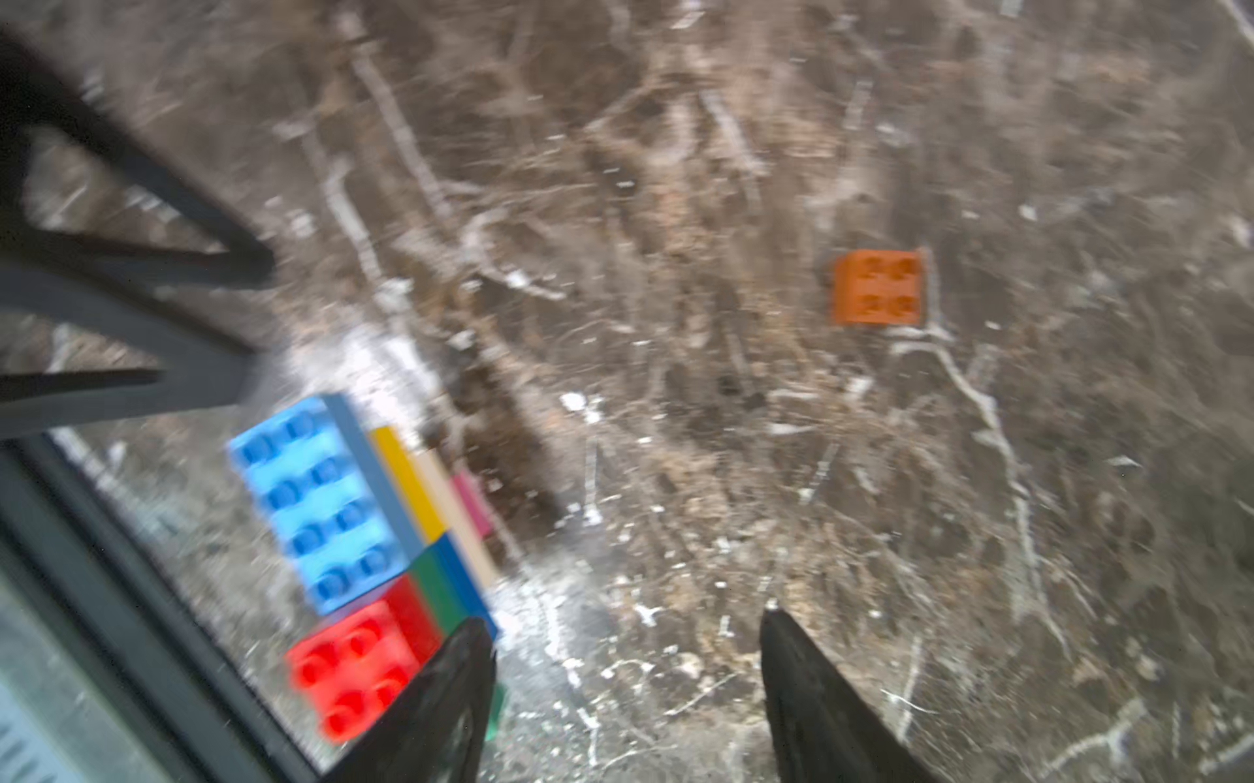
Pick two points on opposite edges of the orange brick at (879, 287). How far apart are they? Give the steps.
Physical size ~ 3.3 cm
Endpoints: (879, 250), (879, 325)
Size in the image = 325 - 250 = 75 px
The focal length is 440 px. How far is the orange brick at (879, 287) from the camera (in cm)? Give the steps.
Distance = focal length * physical size / size in the image = 440 * 3.3 / 75 = 19.4 cm
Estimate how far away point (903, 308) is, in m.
0.21
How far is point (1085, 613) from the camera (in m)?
0.24
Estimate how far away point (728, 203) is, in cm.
22.2
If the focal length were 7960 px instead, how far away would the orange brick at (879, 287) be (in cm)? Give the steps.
Distance = focal length * physical size / size in the image = 7960 * 3.3 / 75 = 350.2 cm
